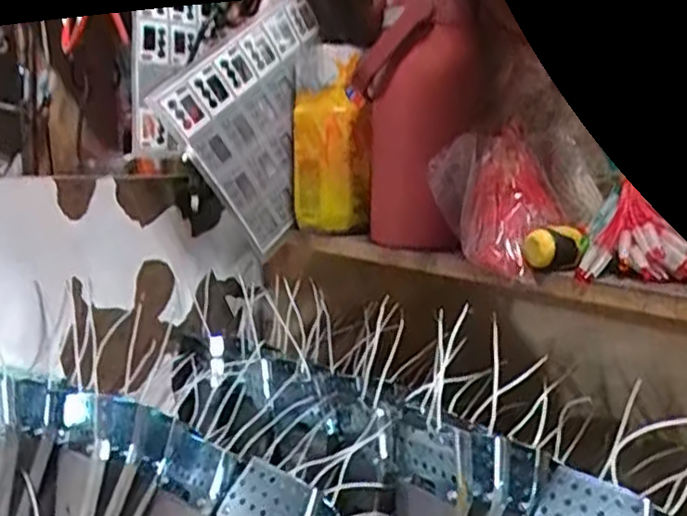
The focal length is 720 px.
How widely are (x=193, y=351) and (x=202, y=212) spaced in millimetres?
135

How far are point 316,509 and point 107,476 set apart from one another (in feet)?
0.541

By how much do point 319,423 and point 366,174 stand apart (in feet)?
0.752

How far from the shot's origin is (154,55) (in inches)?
26.96

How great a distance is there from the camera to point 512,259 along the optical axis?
1.618ft

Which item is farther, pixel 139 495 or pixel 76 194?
pixel 76 194

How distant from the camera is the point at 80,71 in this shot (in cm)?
90.2

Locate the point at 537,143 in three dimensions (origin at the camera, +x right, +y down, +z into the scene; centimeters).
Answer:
(14.6, -8.7, 54.0)

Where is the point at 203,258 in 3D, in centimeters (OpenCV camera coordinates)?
(-13.6, 0.0, 69.7)

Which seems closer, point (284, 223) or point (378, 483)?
point (378, 483)

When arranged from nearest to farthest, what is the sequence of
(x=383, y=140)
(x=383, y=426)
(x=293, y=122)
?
1. (x=383, y=426)
2. (x=383, y=140)
3. (x=293, y=122)

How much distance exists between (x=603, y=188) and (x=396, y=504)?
0.278 m

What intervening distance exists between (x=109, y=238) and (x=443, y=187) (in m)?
0.333

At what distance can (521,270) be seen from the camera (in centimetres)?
48.9

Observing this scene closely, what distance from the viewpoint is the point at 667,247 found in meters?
0.457

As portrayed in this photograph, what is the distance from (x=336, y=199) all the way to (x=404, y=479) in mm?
257

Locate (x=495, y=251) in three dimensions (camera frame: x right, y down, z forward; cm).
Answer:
(10.7, -0.5, 50.5)

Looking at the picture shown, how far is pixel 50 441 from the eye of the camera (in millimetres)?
554

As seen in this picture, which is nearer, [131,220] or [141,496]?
[141,496]

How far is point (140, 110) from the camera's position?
66.6 cm

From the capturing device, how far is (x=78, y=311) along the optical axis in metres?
0.605

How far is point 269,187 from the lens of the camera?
26.14 inches

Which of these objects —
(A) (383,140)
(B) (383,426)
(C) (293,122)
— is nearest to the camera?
(B) (383,426)
